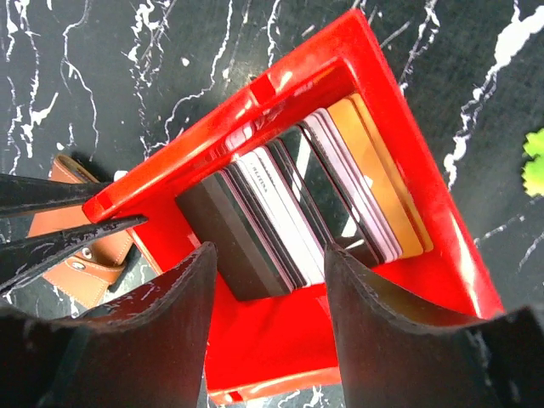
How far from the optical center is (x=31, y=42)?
224mm

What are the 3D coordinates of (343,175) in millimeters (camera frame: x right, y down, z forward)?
(35, -16, 169)

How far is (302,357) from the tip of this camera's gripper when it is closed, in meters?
0.06

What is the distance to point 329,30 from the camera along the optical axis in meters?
0.10

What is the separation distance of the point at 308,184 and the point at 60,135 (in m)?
0.19

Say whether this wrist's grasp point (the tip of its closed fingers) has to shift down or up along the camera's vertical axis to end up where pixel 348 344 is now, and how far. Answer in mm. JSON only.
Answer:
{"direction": "down", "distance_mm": 23}

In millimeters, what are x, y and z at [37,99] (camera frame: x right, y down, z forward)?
(-172, -78, 239)

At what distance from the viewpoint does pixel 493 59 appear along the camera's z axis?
0.499ft

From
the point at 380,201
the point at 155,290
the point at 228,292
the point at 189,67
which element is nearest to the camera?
the point at 155,290

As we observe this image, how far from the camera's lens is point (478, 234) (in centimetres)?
17.9

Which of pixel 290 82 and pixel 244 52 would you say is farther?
pixel 244 52

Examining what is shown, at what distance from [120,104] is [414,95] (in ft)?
0.59

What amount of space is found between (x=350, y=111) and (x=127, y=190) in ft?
0.35

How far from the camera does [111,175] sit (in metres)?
0.24

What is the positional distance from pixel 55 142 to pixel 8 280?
0.15 m

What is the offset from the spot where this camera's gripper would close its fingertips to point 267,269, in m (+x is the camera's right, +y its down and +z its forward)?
(-0.003, 0.019, 0.058)

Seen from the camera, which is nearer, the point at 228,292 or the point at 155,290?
the point at 155,290

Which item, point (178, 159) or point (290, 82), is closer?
point (290, 82)

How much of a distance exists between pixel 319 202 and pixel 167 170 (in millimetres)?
84

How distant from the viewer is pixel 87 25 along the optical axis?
0.680ft

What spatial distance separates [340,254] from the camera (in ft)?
0.41

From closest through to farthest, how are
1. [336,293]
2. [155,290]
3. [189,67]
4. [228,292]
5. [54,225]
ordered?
1. [155,290]
2. [336,293]
3. [189,67]
4. [228,292]
5. [54,225]

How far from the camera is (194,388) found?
4.08 inches

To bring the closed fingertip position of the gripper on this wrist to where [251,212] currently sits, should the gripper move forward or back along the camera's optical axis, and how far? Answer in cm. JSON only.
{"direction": "forward", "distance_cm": 4.8}

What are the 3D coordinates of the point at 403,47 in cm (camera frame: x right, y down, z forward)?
(6.2, -7.8, 16.1)

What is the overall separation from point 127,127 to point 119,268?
0.350 ft

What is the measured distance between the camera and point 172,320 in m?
0.08
